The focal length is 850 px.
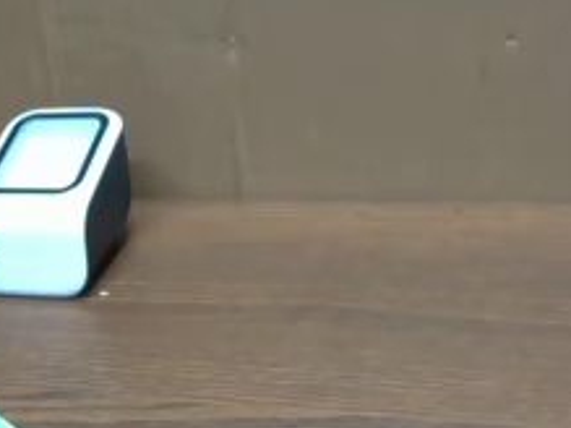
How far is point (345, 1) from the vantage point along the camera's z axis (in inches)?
22.79

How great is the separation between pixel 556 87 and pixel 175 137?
0.272m

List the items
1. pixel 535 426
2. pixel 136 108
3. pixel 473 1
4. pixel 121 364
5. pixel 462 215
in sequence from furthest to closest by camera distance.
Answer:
pixel 136 108 → pixel 462 215 → pixel 473 1 → pixel 121 364 → pixel 535 426

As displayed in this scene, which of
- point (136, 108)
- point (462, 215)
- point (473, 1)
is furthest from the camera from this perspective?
point (136, 108)

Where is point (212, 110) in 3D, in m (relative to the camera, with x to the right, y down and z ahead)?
(-0.056, -0.077, 0.631)

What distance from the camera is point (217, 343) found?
0.471 m

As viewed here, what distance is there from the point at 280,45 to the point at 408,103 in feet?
0.321

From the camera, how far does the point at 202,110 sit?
0.633 metres

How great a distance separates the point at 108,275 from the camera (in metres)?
0.552

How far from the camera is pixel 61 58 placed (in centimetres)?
63.7

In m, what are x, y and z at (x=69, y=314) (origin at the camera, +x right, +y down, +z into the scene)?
(-0.133, 0.061, 0.508)

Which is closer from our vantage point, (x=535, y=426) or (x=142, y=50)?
(x=535, y=426)

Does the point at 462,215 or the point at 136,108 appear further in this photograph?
the point at 136,108

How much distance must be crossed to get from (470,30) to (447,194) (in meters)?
0.118

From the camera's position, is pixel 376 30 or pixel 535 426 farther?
pixel 376 30

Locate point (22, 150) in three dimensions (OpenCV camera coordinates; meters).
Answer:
(-0.177, -0.043, 0.555)

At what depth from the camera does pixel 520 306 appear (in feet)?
1.604

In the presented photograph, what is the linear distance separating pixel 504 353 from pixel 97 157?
0.902ft

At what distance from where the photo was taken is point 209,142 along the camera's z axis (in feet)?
2.106

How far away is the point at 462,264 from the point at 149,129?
0.851 ft

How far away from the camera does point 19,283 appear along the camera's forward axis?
523 millimetres

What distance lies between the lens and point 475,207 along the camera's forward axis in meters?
0.614

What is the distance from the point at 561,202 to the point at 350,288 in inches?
7.29
